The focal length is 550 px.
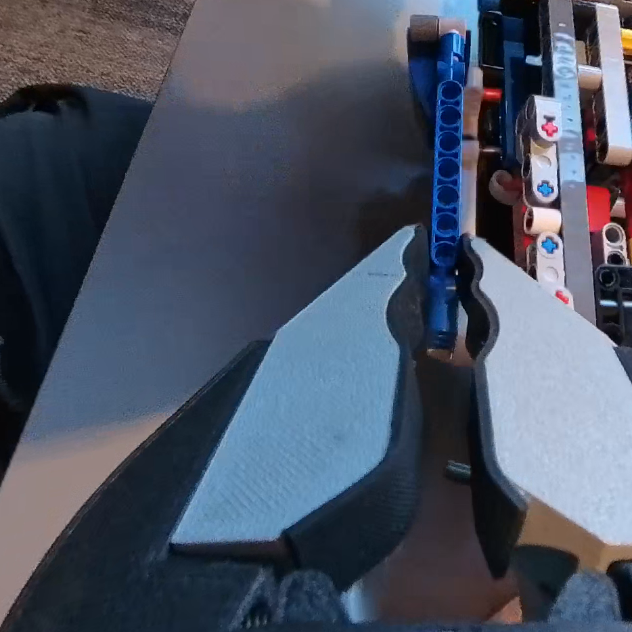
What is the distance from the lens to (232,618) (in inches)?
2.44

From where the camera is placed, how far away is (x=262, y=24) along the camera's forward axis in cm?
23.4

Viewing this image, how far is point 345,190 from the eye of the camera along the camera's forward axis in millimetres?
210

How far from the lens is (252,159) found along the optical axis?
21.5 centimetres

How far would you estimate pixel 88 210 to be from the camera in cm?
32.6

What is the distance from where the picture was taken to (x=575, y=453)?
70 millimetres

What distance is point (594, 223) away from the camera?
14.4 cm
